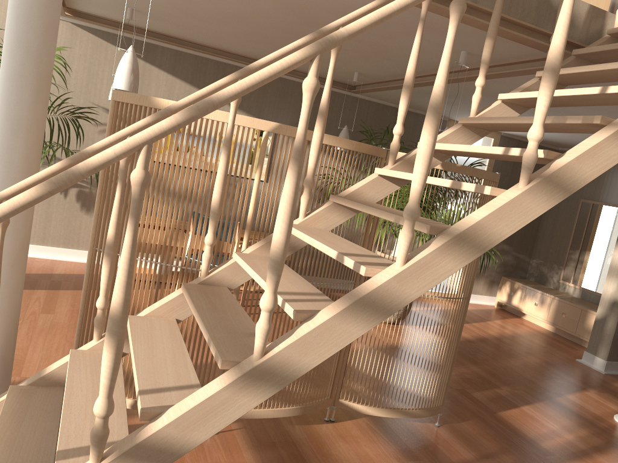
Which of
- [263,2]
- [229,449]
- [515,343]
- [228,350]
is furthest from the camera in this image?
[515,343]

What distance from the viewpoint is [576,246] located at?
23.6ft

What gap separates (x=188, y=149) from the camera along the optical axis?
19.1 feet

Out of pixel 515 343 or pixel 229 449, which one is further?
pixel 515 343

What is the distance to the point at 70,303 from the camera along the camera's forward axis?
433 centimetres

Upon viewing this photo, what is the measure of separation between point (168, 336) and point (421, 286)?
42.3 inches

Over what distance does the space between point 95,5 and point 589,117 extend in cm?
431

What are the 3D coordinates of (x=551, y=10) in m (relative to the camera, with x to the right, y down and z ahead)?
(1.37, -1.25, 3.02)

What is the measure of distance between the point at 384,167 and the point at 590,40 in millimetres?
1568

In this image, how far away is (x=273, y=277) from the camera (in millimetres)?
1574

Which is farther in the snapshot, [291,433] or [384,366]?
[384,366]

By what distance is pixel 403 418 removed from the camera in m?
3.44

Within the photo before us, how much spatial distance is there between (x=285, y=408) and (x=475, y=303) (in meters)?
5.31

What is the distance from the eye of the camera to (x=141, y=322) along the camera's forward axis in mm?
2298

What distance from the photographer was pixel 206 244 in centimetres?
244

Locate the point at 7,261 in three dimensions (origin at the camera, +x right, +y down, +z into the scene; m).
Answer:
(-1.34, 0.14, 2.39)

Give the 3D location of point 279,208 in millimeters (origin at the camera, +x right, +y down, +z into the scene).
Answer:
(-85, -66, 1557)

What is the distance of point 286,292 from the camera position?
1.91 m

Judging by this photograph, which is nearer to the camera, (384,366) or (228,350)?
(228,350)

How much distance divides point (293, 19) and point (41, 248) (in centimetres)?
352

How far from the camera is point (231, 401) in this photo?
1.59 m

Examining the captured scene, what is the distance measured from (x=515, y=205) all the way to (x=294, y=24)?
2760mm

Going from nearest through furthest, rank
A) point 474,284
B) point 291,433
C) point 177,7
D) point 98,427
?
point 98,427 → point 291,433 → point 177,7 → point 474,284
